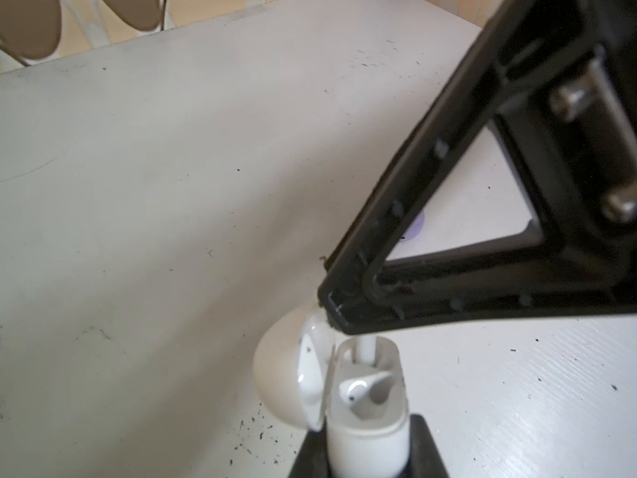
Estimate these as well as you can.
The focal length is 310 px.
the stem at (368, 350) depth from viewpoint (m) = 0.089
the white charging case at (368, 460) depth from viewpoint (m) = 0.066
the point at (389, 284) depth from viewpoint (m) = 0.080
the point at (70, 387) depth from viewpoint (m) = 0.210
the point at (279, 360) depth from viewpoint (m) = 0.082
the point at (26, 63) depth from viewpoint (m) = 0.426
